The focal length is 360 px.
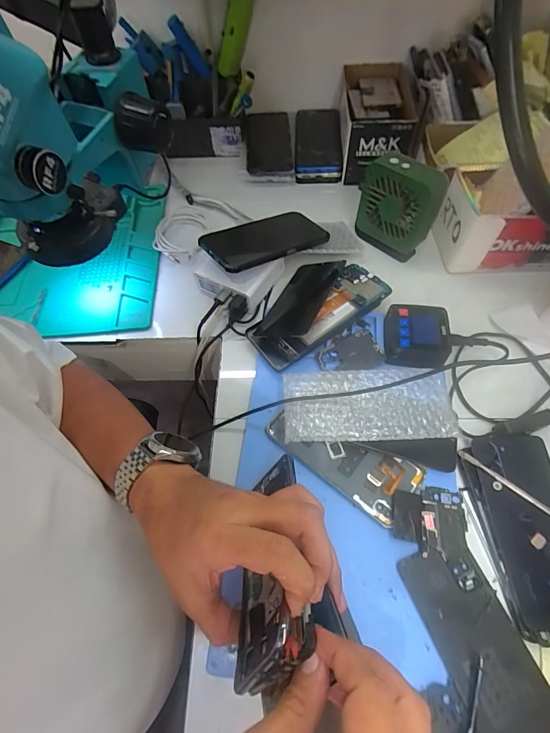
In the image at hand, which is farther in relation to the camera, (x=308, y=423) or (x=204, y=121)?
(x=204, y=121)

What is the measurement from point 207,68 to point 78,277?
0.383m

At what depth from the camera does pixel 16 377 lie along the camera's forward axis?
0.288 meters

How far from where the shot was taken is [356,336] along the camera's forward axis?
41.8 centimetres

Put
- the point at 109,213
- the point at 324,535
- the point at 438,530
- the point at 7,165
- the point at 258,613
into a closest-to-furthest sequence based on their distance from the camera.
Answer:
the point at 324,535 → the point at 258,613 → the point at 7,165 → the point at 438,530 → the point at 109,213

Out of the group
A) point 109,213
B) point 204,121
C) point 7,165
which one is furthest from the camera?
point 204,121

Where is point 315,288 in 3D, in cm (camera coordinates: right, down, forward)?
(5.7, -10.8, 50.5)

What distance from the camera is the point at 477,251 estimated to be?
467mm

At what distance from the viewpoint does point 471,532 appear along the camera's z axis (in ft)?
1.090

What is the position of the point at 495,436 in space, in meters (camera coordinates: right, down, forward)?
(0.228, 0.074, 0.362)

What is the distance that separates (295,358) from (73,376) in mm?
231

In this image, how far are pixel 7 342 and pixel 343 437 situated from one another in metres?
0.302

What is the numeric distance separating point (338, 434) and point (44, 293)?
449mm

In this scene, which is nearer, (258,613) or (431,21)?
(258,613)

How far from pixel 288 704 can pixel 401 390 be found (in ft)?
0.907

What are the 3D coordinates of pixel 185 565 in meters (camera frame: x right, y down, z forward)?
(-0.057, 0.129, 0.224)

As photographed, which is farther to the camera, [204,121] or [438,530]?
[204,121]

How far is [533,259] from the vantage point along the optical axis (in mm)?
479

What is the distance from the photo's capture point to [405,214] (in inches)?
18.24

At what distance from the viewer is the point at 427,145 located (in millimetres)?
522

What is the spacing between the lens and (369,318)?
0.449 m

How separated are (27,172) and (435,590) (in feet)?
1.588

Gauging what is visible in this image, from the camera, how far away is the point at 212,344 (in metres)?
0.459
